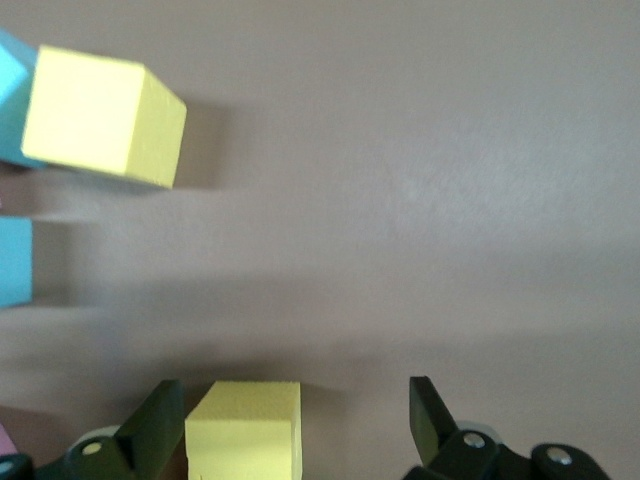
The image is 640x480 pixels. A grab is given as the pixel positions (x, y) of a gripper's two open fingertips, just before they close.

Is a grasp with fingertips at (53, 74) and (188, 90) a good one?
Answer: No

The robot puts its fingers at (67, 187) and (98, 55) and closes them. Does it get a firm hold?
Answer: Yes

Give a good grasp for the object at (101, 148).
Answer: [[62, 176], [160, 71]]

